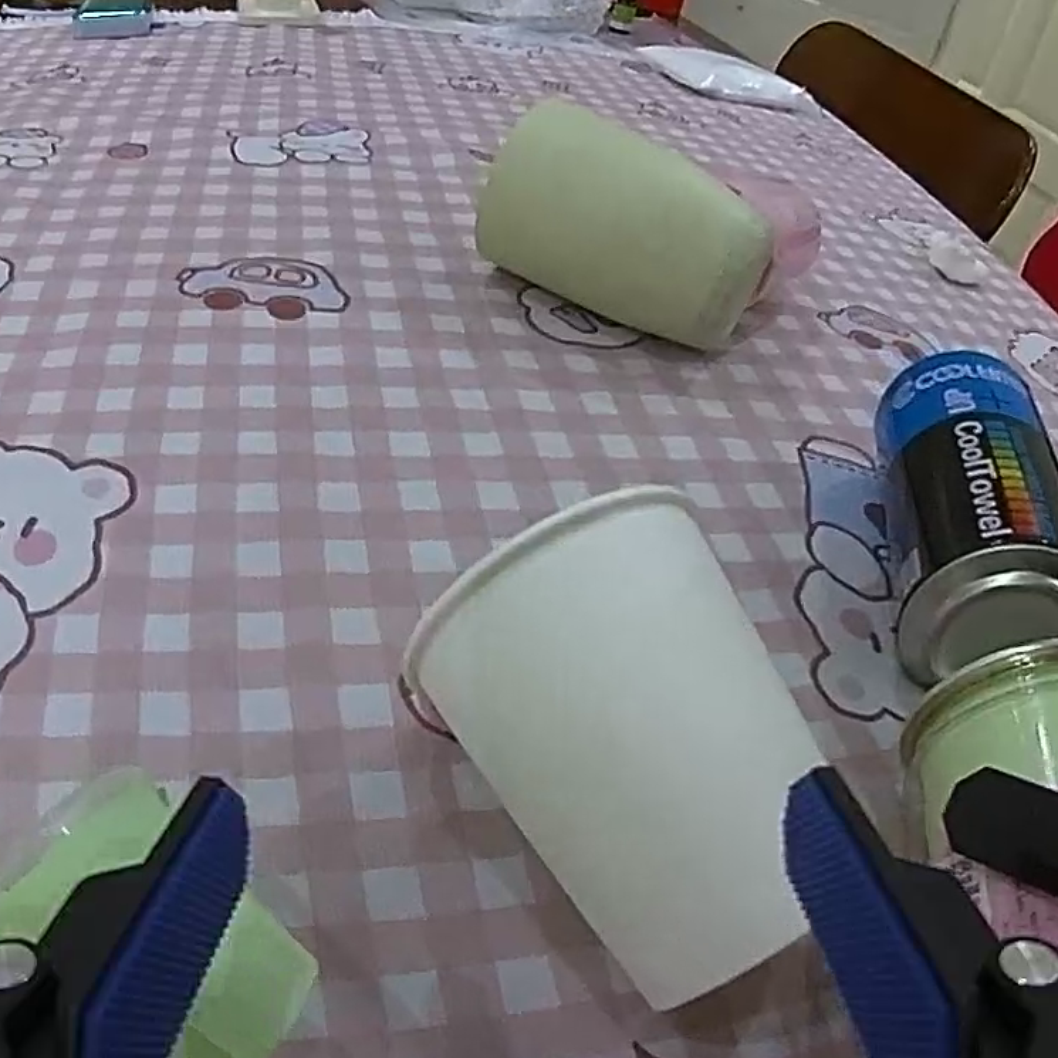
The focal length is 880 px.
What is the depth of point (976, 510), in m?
0.22
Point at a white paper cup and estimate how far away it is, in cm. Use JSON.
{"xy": [619, 729], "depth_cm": 15.0}
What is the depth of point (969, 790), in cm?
15.8
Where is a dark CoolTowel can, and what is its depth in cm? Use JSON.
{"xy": [980, 502], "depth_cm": 22.2}
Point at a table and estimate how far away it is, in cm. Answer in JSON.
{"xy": [165, 402], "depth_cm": 26.8}
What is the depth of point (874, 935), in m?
0.09
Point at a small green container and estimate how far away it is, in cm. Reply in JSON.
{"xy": [244, 1006], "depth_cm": 10.8}
